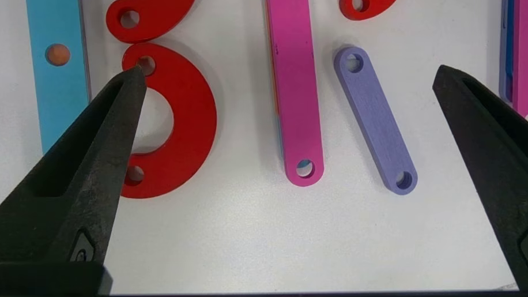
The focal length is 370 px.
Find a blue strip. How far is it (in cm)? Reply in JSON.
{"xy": [53, 32], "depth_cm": 15.5}
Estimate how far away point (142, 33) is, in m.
0.17
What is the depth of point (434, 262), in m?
0.22
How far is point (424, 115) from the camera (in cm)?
21.4
